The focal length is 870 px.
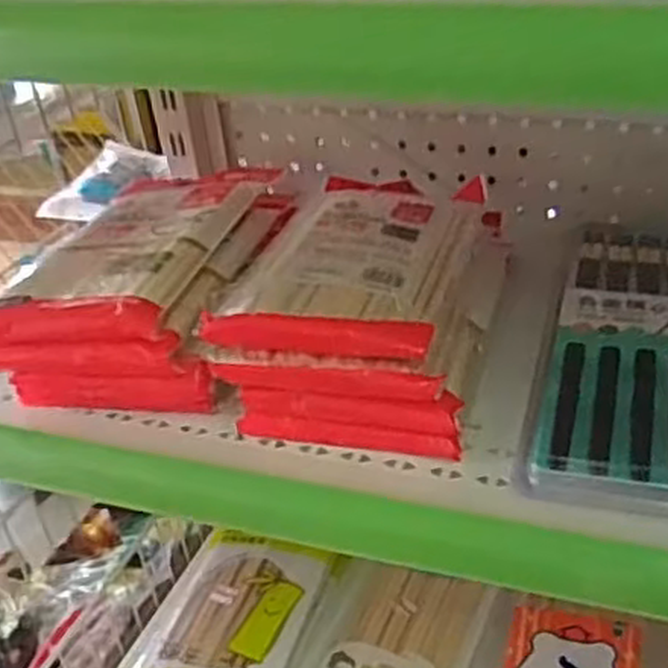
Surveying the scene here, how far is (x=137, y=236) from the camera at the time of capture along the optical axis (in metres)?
0.577

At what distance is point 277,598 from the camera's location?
73.8 cm

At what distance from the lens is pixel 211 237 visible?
22.36 inches

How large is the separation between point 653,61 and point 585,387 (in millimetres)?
416

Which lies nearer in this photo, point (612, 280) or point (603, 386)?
point (603, 386)

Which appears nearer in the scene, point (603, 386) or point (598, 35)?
point (603, 386)

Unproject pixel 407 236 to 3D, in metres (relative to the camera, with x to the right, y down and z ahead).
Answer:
(0.046, -0.061, 0.550)

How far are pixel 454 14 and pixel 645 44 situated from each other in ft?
0.642

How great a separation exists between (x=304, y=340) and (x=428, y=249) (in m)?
0.121

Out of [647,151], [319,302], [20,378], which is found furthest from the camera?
[647,151]

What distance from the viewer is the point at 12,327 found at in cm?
49.9

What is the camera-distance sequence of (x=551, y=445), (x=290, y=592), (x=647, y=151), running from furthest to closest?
(x=290, y=592) → (x=647, y=151) → (x=551, y=445)

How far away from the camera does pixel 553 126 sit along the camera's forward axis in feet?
2.210

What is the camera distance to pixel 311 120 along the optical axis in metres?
0.749

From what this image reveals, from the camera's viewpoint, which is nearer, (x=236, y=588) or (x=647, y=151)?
(x=647, y=151)

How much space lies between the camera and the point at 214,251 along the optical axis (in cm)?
56.7

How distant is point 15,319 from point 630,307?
0.353 metres

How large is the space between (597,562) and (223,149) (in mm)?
508

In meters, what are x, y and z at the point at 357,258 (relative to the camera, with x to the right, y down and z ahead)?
(0.014, -0.044, 0.512)

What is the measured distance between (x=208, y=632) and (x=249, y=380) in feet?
1.124

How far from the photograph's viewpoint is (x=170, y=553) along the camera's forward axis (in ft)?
3.008

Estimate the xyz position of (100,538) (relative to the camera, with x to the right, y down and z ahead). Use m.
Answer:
(-0.275, 0.241, 1.032)

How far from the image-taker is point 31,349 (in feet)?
1.663
